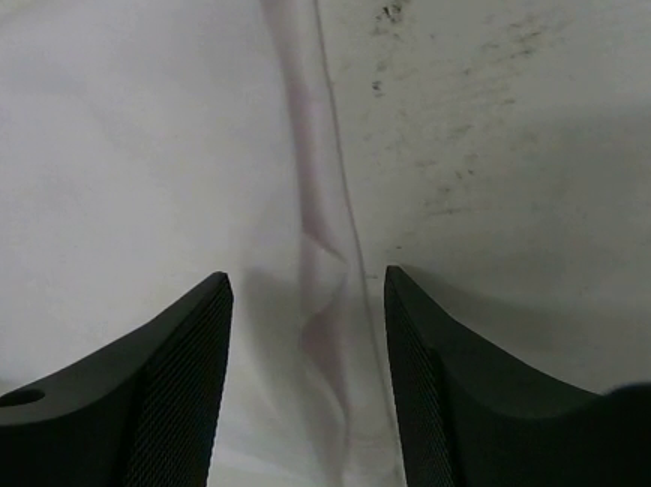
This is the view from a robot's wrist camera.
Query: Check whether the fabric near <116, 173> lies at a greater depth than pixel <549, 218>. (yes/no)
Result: Yes.
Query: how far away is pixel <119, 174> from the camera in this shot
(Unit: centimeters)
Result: 21.3
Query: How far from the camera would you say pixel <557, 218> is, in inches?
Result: 4.9
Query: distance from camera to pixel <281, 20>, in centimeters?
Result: 15.3
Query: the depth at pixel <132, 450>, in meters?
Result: 0.079
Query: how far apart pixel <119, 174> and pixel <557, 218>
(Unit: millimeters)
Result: 154
